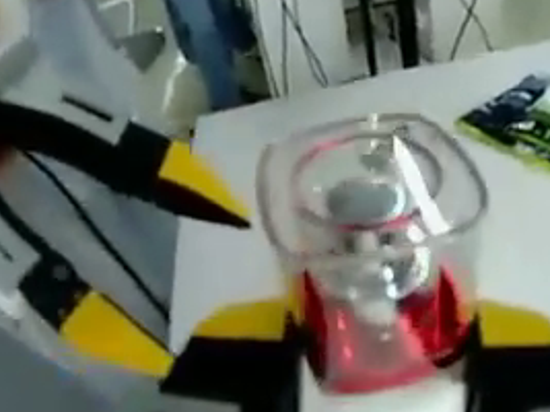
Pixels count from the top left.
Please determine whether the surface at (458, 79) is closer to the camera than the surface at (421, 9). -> Yes
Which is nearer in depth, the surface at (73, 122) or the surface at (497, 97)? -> The surface at (73, 122)
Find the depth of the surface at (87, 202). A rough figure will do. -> About 27 cm
